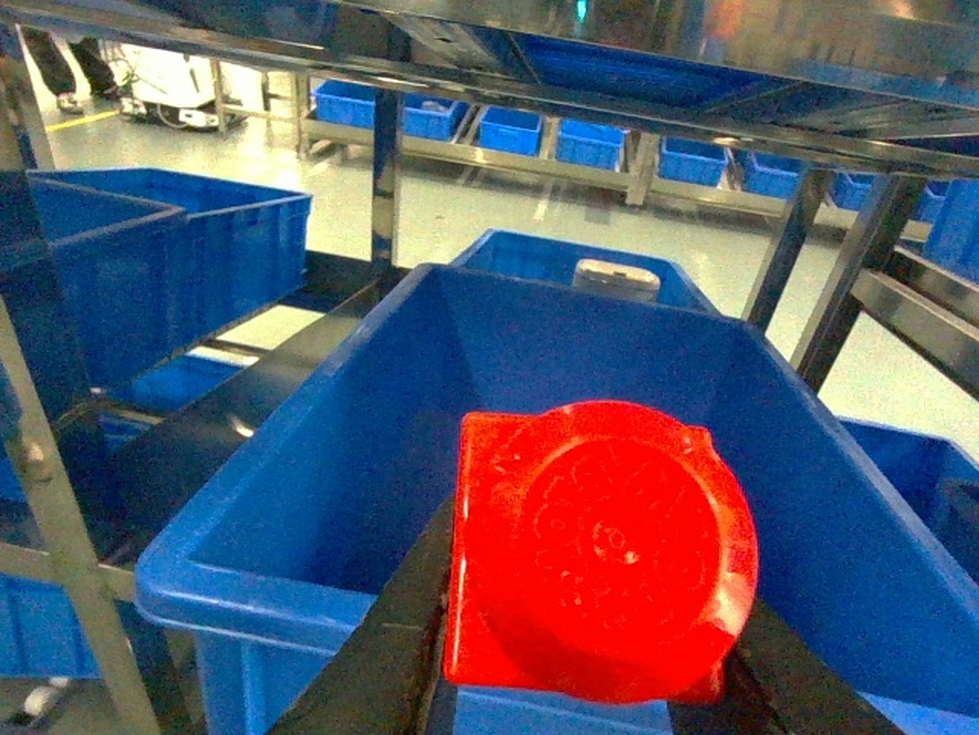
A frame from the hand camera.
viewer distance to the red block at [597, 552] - 6.4 centimetres
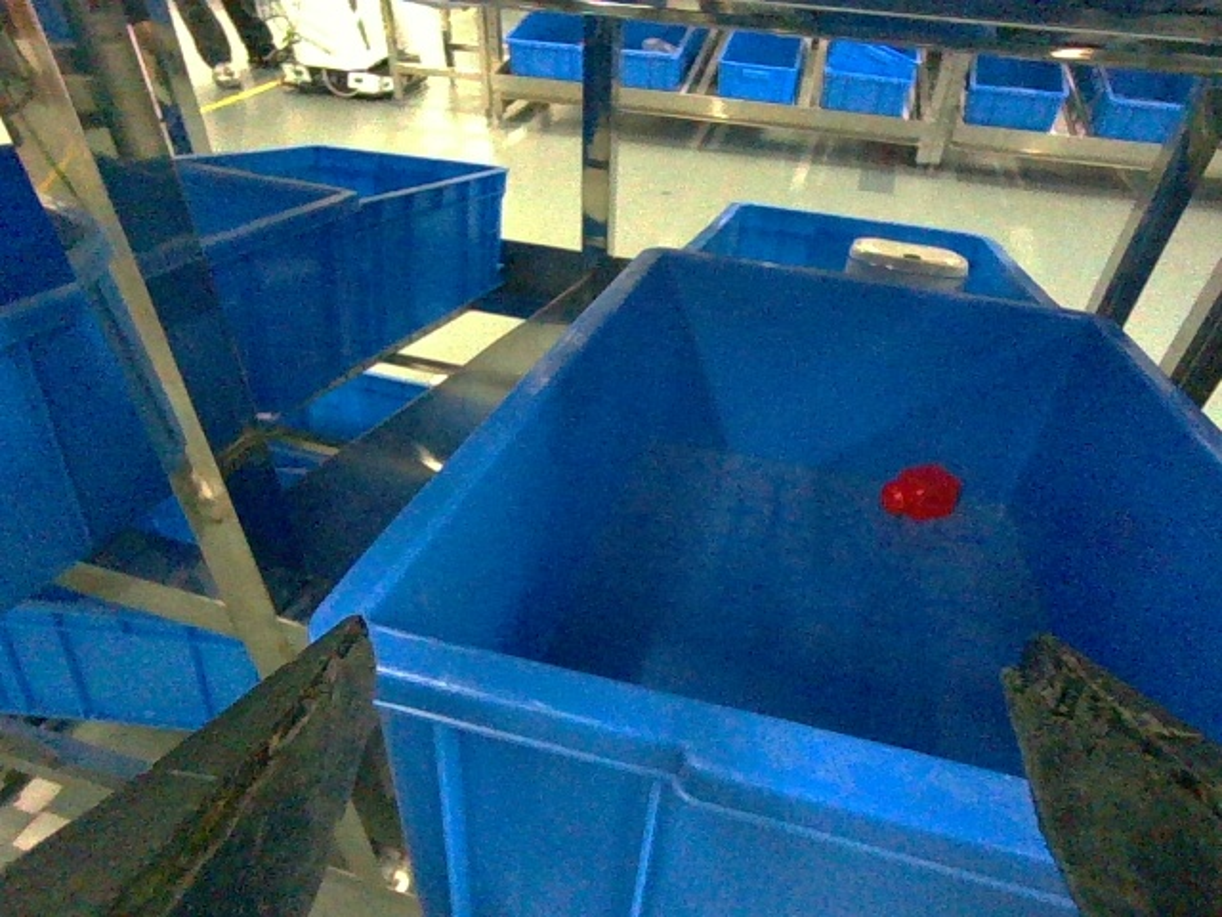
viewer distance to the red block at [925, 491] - 61.1 centimetres
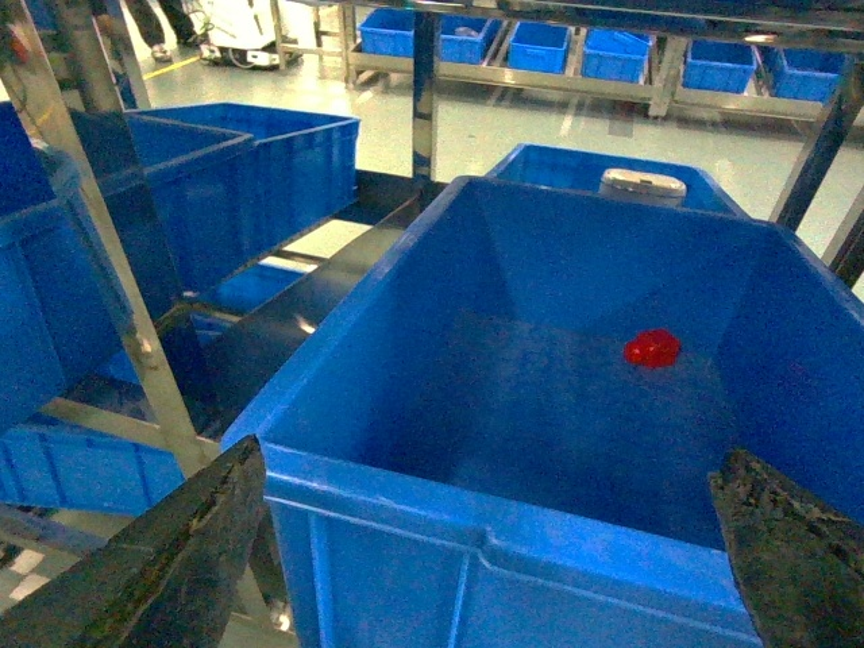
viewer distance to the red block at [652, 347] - 60.9 centimetres
